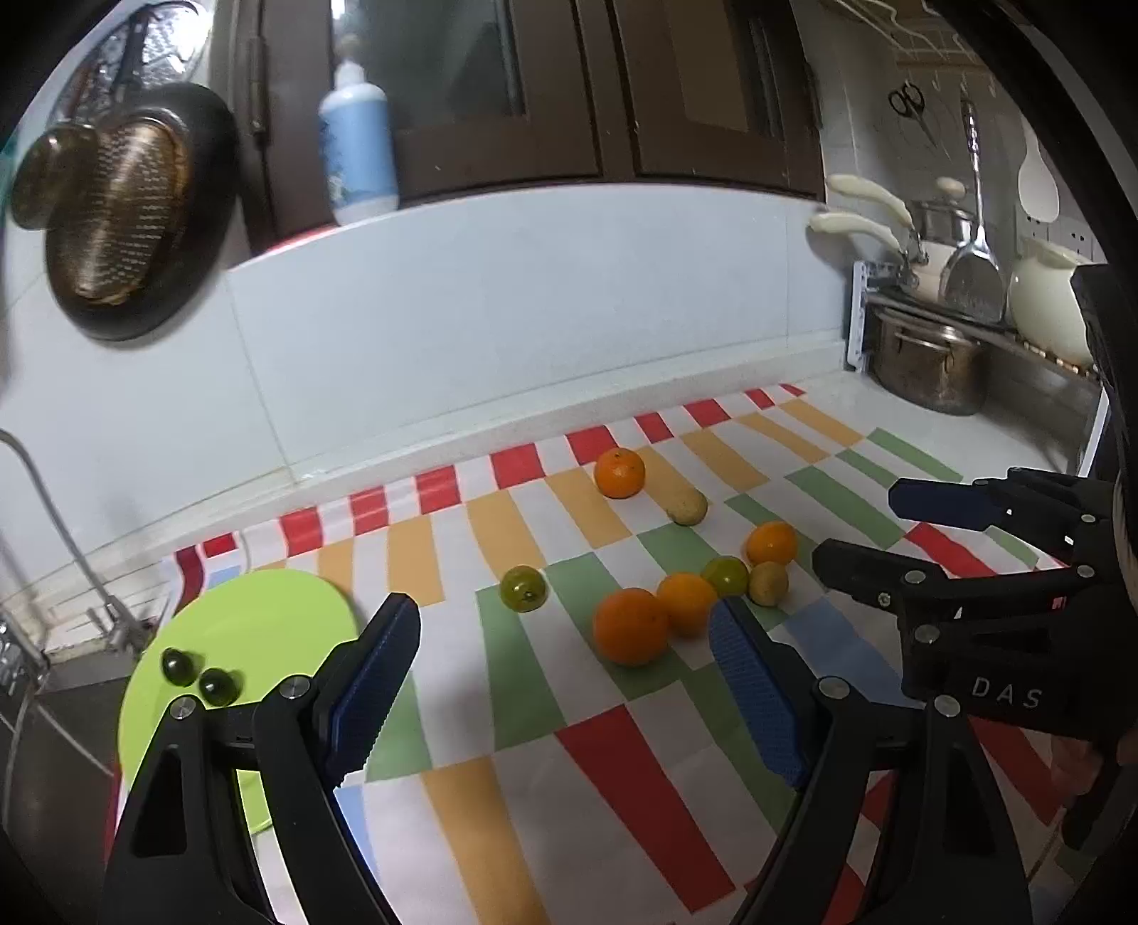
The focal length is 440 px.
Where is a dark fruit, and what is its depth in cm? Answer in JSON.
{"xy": [219, 689], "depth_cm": 18.6}
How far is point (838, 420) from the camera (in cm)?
41.1
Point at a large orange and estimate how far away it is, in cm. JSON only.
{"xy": [630, 621], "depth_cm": 20.4}
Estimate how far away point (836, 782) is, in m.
0.047
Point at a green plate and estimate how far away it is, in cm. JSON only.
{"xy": [267, 627], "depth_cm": 24.8}
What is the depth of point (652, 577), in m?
0.271
